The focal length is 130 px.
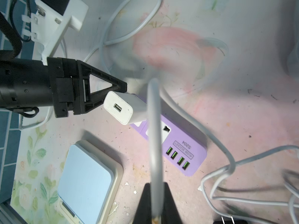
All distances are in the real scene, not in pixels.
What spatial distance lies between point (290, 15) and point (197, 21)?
12.5 cm

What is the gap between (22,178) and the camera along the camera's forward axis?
0.410 meters

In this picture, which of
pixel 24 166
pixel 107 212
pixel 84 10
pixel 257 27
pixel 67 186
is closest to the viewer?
pixel 84 10

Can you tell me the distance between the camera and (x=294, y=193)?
0.511 feet

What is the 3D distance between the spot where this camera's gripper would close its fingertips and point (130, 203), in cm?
20.1

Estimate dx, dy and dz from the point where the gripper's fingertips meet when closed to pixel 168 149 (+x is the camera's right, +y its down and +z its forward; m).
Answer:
(0.026, 0.001, 0.103)

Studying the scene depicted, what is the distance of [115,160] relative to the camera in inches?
10.72

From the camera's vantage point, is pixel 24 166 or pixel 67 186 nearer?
pixel 67 186

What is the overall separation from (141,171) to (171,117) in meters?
0.117

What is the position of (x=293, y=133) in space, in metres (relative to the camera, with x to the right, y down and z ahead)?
(0.195, 0.026, 0.162)

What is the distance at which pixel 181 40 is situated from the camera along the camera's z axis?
234 millimetres

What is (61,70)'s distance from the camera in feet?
0.498

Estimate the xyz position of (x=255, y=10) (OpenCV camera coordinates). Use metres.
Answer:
(0.162, -0.144, 0.191)

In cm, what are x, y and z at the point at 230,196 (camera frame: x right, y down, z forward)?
(12.4, 12.0, 18.4)

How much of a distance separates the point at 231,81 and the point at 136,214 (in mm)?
213

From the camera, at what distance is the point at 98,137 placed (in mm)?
295

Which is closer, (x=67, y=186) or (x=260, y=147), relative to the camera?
(x=260, y=147)

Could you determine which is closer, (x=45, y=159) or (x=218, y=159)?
(x=218, y=159)

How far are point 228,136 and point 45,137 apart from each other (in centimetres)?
46.5

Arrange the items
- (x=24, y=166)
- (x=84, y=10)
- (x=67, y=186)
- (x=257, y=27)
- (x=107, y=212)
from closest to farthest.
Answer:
(x=84, y=10) < (x=257, y=27) < (x=107, y=212) < (x=67, y=186) < (x=24, y=166)

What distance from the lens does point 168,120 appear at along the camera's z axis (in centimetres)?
20.3

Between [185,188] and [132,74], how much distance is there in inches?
8.91

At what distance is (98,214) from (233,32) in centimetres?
38.5

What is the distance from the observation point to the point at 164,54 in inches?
9.67

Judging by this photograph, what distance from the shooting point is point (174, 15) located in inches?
9.56

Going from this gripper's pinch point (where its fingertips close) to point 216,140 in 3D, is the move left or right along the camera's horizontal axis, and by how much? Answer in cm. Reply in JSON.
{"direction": "right", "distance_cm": 10.3}

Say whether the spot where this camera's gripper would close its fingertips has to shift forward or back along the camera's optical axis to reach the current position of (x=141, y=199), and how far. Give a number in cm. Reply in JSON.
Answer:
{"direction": "back", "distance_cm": 1.8}
